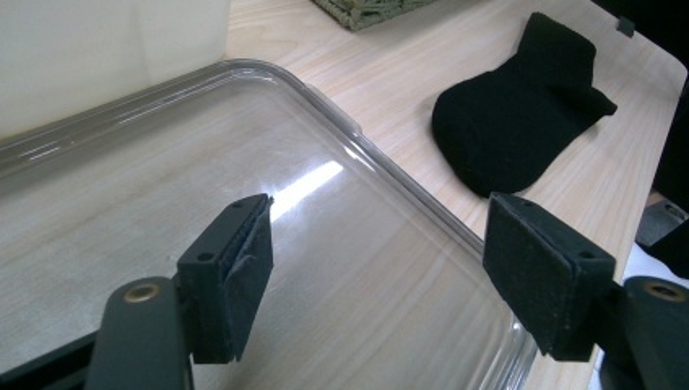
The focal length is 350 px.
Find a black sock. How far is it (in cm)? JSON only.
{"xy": [520, 122], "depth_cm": 24.4}
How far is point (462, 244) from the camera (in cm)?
17.8
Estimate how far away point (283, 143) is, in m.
0.178
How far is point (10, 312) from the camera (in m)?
0.110
